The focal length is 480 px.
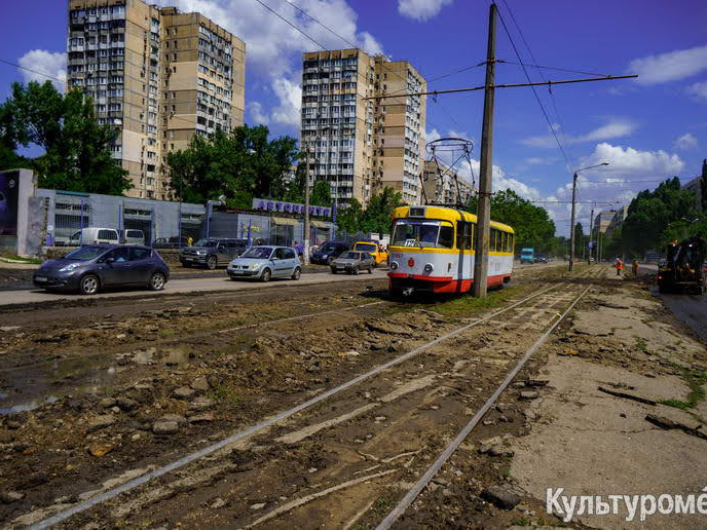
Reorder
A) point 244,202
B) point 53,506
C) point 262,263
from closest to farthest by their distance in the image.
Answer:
1. point 53,506
2. point 262,263
3. point 244,202

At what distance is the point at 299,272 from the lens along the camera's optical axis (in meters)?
24.9

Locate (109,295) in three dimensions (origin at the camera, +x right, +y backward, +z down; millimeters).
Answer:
(-7439, -14657, 926)

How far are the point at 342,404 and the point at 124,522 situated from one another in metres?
2.88

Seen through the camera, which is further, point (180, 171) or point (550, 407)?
point (180, 171)

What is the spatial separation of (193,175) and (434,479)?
70.3m

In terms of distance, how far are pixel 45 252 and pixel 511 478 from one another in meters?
30.1

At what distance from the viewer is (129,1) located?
7738 centimetres

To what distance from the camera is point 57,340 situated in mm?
8048

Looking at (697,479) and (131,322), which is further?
(131,322)

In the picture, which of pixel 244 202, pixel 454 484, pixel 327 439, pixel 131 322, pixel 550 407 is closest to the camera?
pixel 454 484

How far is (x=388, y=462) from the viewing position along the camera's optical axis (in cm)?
410

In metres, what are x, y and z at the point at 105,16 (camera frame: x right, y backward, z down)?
(-40.58, -78.64, -40.58)

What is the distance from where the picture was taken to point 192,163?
220 ft

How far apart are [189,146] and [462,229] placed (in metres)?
64.9

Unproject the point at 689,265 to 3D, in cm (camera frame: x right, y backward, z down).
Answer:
(1857, -2650, 3)

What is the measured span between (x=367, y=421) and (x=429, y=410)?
0.89 metres

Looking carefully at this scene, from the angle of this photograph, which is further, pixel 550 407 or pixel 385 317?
pixel 385 317

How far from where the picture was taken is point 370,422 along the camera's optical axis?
5038mm

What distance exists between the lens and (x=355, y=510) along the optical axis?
3.30 m

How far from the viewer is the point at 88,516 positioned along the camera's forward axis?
306 cm

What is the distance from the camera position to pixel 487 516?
3321 millimetres

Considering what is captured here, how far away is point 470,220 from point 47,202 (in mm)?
23339
